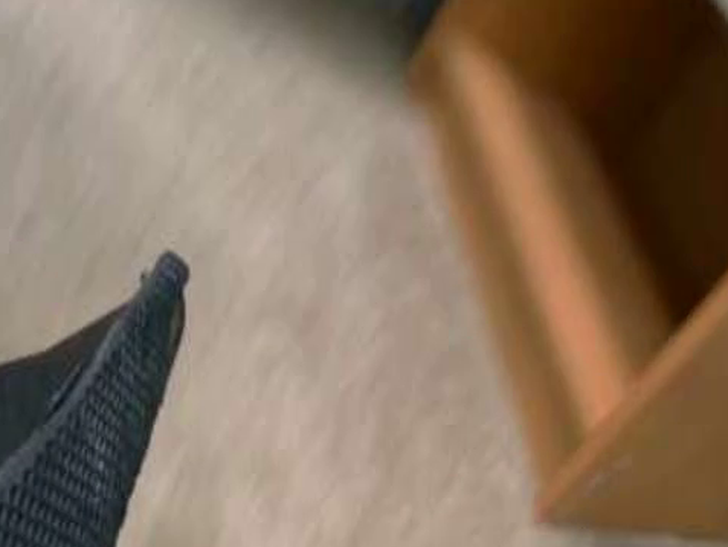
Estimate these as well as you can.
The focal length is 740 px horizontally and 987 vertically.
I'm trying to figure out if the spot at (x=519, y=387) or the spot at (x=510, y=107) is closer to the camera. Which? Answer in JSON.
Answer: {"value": "spot at (x=519, y=387)"}
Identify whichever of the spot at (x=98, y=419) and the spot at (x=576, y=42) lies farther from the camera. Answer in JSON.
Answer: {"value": "spot at (x=576, y=42)"}
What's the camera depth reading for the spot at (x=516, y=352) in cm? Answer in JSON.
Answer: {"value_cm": 52.0}
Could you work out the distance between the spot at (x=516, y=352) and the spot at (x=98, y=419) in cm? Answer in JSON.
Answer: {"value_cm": 45.1}
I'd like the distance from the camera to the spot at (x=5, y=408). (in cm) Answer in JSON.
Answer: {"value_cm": 8.8}
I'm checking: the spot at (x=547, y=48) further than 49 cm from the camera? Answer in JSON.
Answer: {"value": true}
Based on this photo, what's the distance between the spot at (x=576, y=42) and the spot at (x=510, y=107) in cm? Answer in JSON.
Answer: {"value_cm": 10.9}
